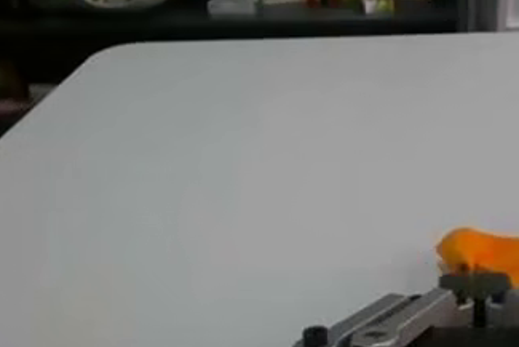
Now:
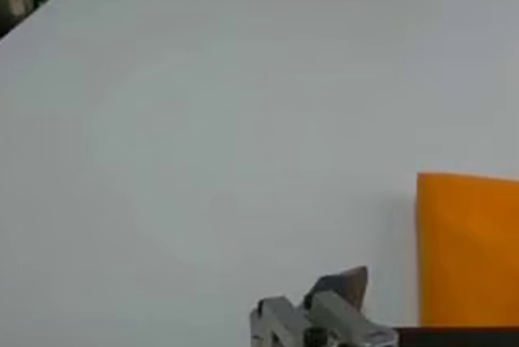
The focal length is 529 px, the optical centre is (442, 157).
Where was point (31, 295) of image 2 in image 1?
out of view
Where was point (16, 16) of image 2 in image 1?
hidden
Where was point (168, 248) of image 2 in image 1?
out of view
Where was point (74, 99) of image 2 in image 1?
out of view
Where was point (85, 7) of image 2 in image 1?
out of view
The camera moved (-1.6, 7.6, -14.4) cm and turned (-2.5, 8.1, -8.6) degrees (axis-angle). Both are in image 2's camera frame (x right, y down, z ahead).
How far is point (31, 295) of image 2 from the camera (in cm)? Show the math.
Same point in image 1: out of view, so can't triangulate
Depth ≈ 20.8 cm
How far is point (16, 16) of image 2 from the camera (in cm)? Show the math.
Same point in image 1: hidden, so can't triangulate
Depth ≈ 153.7 cm
